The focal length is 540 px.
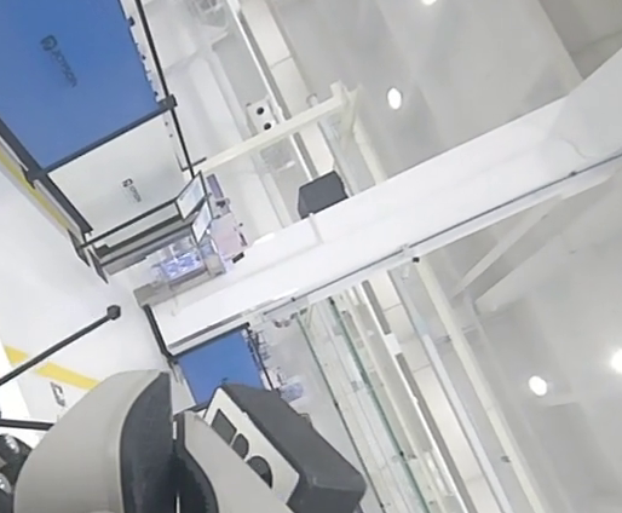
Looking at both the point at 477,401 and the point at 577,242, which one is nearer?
the point at 577,242

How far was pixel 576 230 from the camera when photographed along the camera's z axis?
142.02 inches

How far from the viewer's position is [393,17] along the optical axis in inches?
169.03

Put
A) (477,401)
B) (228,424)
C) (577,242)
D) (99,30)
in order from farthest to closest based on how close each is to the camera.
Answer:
(477,401)
(577,242)
(99,30)
(228,424)

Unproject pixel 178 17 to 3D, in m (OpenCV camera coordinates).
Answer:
(-1.134, -1.826, 4.649)

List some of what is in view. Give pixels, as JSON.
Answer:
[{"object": "zip tie", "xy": [56, 347]}]

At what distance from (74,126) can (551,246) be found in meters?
2.845

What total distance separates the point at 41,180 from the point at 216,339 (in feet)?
4.630

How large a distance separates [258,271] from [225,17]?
247.4 cm

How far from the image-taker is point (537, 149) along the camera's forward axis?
3.176 metres

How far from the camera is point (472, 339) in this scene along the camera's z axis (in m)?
4.574

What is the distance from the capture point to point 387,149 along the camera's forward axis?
458.7 cm

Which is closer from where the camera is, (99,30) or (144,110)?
(99,30)

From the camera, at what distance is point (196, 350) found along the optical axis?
10.905 ft

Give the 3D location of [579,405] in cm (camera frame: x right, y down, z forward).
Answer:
(160.1, 100.9, 384.3)

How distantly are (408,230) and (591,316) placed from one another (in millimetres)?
1238

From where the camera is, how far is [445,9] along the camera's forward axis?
12.980 feet

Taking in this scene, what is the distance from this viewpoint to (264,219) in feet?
14.951
